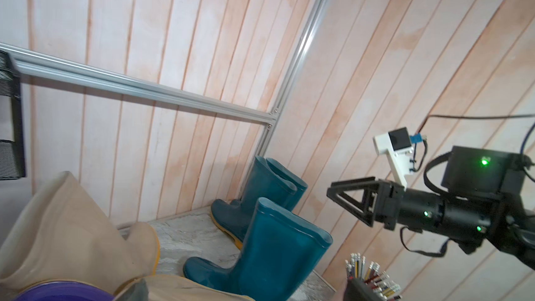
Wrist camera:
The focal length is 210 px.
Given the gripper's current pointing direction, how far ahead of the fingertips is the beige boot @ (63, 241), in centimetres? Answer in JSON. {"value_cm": 13.7}
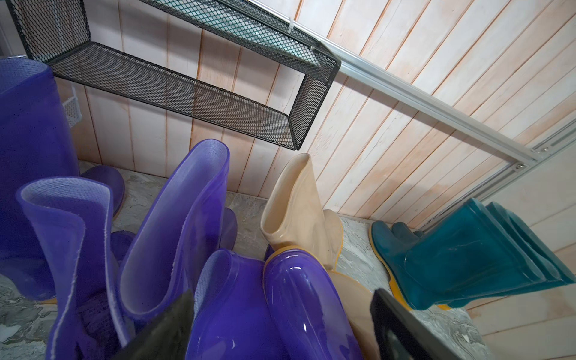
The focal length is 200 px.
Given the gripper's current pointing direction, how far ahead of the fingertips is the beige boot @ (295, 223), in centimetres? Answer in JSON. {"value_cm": 14.6}
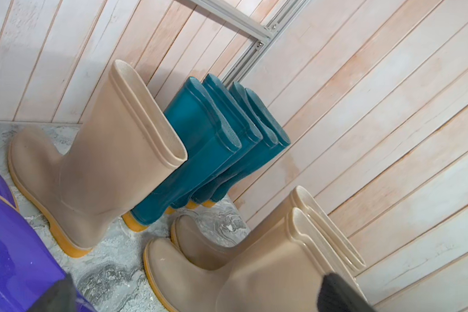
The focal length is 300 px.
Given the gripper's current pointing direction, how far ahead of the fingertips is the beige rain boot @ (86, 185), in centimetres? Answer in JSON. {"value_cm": 27.8}
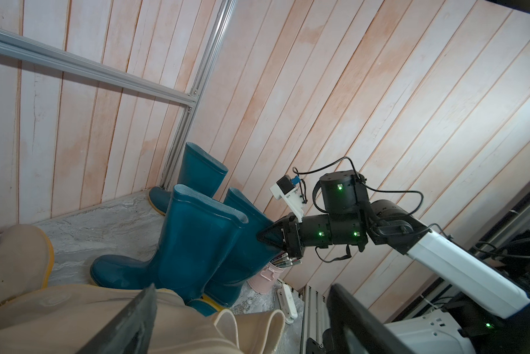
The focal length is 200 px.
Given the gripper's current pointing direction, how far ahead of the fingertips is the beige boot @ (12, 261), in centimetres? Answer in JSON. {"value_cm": 16.5}
